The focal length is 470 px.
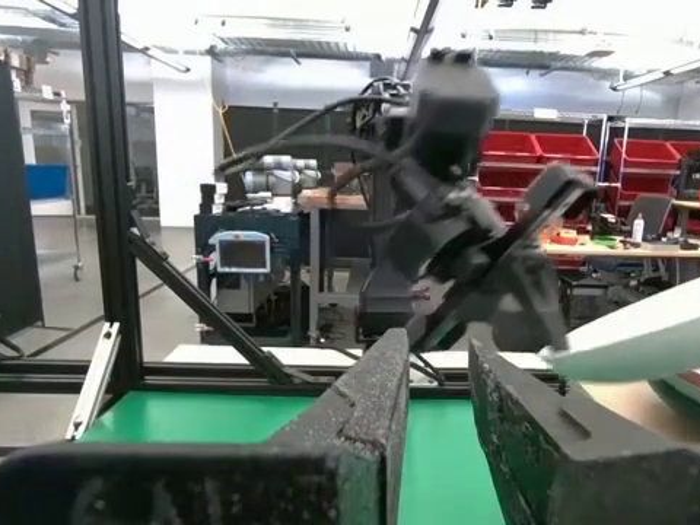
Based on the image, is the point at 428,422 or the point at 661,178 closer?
the point at 428,422

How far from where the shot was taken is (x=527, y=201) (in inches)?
12.65

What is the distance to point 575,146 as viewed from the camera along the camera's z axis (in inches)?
137.05

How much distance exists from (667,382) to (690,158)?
3977mm

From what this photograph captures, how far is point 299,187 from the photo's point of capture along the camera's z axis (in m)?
2.633

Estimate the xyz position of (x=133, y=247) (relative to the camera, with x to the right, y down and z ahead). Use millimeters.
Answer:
(-274, -19, 622)

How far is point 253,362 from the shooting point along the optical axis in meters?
0.655

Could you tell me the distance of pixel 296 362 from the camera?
0.744m

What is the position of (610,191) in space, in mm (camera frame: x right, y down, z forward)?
(2023, -550, 3524)

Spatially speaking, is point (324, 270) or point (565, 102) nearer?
point (324, 270)

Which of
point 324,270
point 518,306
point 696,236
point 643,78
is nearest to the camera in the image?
point 518,306

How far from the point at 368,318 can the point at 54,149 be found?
405.5 cm

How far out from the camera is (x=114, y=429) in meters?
0.569

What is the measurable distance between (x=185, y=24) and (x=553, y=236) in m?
3.849

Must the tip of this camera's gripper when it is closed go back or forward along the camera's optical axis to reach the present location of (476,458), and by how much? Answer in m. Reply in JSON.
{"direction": "forward", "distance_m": 0.407}

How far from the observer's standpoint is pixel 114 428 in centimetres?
57.2

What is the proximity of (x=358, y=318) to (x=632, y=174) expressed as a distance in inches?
144.13

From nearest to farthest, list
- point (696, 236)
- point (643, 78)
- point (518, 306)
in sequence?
point (518, 306)
point (696, 236)
point (643, 78)

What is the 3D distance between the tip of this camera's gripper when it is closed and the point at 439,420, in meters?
0.525

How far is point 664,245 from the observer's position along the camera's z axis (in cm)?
283.0

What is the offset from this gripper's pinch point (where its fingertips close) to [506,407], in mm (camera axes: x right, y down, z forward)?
(7, 5, -32)

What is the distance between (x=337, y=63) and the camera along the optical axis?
4.742m

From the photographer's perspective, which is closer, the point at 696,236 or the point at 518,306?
the point at 518,306

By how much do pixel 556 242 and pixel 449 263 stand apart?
9.006ft

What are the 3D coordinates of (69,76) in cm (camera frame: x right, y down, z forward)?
(-237.2, -157.8, 417.7)

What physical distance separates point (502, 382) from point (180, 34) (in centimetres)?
524.8

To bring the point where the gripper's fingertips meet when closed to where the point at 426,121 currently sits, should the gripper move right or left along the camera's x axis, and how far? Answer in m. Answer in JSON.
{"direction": "right", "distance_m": 0.035}
